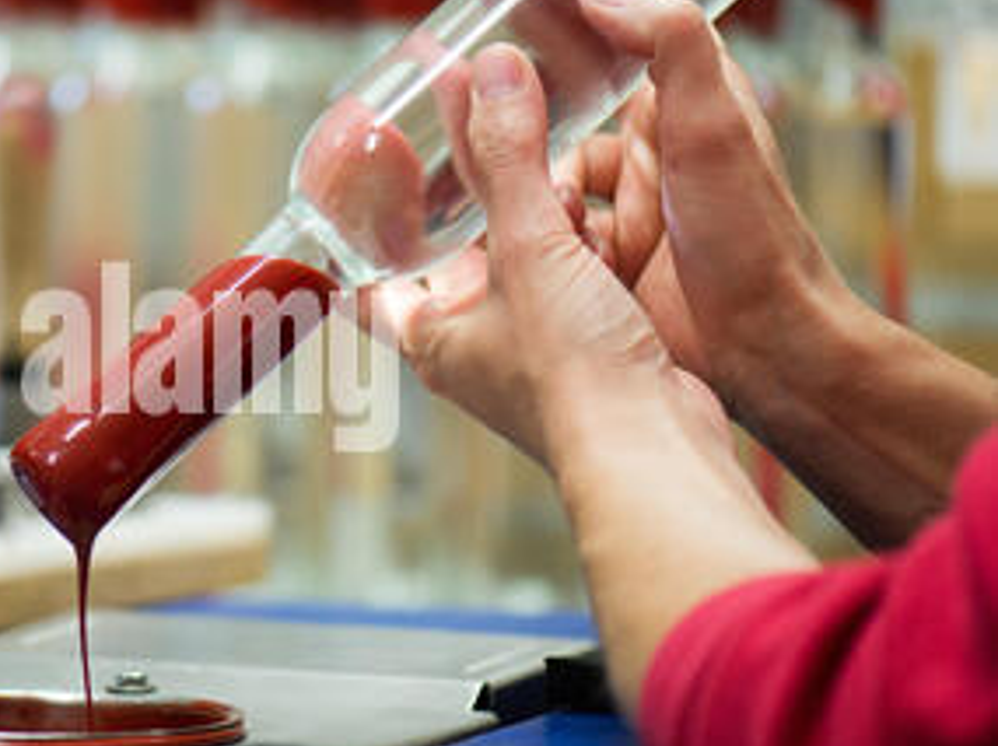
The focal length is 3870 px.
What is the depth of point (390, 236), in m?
1.364
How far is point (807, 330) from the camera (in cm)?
136.8
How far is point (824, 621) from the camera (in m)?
1.044
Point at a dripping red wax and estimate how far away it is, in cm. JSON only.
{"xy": [148, 432], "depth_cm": 121.5}
